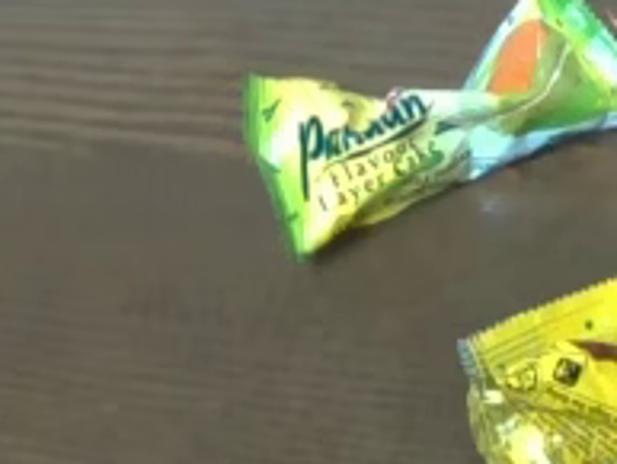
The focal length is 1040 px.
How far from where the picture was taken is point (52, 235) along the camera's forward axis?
0.329 meters

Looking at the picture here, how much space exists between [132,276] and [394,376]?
0.087 m

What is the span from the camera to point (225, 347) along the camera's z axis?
28.8 centimetres

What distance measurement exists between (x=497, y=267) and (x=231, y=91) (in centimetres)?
12.3

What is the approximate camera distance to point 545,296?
28.3cm

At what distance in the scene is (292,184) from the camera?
292 mm

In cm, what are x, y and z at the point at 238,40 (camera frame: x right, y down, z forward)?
(-2.4, -7.0, 38.5)

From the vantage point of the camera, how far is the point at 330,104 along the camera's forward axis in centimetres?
29.7

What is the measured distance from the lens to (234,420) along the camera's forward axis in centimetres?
27.1

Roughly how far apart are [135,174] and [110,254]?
0.034m

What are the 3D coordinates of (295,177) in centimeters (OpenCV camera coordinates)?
(-0.3, -1.5, 29.2)

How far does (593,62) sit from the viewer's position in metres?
0.305

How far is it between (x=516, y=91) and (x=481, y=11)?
82 millimetres

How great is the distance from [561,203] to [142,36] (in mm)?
175

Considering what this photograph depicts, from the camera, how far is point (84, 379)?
11.35 inches

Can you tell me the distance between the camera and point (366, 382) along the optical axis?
0.273m

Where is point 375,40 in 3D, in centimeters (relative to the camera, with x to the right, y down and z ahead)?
(2.5, -6.9, 37.4)
